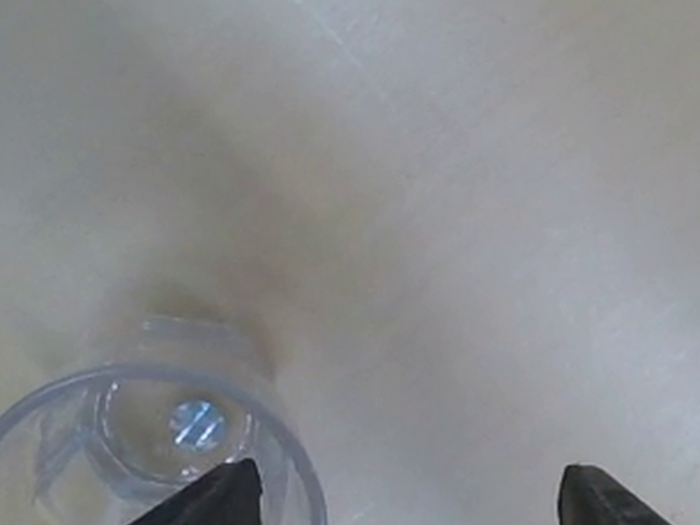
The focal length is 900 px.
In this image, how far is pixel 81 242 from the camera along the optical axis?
0.718ft

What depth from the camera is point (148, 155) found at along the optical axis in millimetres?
217

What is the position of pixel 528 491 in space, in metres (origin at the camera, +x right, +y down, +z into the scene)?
(0.049, 0.063, 0.240)

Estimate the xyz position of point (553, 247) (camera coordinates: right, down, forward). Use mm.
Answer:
(52, -4, 229)

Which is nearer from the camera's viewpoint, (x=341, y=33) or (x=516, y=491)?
(x=341, y=33)

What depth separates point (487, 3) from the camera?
218 millimetres

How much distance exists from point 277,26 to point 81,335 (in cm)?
8.5

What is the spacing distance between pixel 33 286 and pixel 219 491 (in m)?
0.11

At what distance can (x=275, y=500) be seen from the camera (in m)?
0.23

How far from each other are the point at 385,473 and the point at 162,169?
0.09 m

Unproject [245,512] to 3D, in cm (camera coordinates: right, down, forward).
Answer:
(-1.6, 3.9, 14.0)

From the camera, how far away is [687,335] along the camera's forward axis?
23.6cm

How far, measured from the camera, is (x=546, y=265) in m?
0.23

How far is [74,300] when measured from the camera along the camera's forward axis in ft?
0.72

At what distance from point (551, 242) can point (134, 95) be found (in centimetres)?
10.5

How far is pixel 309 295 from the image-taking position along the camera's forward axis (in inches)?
8.89

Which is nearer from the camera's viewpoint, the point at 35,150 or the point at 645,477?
the point at 35,150

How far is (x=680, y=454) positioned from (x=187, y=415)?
0.14 meters

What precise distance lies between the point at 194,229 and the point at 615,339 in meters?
0.11

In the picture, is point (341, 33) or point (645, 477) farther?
point (645, 477)

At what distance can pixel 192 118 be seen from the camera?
0.22 meters
